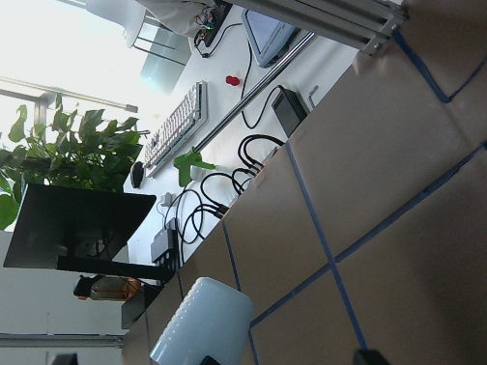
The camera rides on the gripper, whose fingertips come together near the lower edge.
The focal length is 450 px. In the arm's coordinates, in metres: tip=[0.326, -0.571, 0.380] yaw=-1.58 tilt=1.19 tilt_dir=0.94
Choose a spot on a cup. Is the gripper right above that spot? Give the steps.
Cup: at (202, 329)
Where the gripper would land: right of the picture
Gap right in the picture ≈ -0.239 m
Gap up in the picture ≈ 0.058 m
Picture right, in the arm's axes = (cos(yaw), sin(yaw)) = (cos(-1.58), sin(-1.58)) = (-0.009, -1.000)
Picture up, in the arm's axes = (-sin(yaw), cos(yaw)) = (1.000, -0.009)
Move = gap right * picture right + gap up * picture up = -0.239 * (-0.009, -1.000) + 0.058 * (1.000, -0.009) = (0.060, 0.238) m
Target = tip + move = (0.326, -0.571) + (0.060, 0.238) = (0.386, -0.333) m
Length of the move = sqrt(0.060^2 + 0.238^2) = 0.245 m
Lined up (within 0.02 m)? 0.245 >= 0.02, so no
